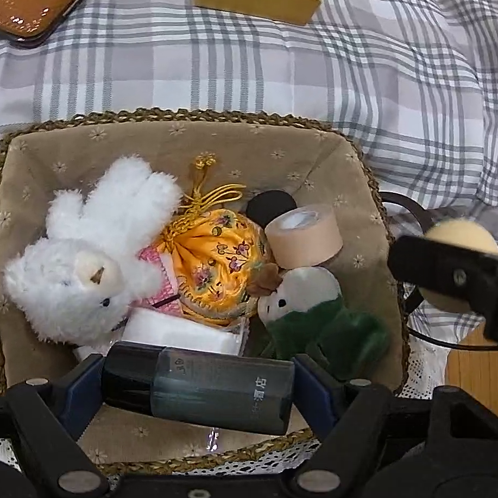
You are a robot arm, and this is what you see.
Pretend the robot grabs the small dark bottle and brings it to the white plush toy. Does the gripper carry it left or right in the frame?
left

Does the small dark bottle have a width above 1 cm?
Yes.

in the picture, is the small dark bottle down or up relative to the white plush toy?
down

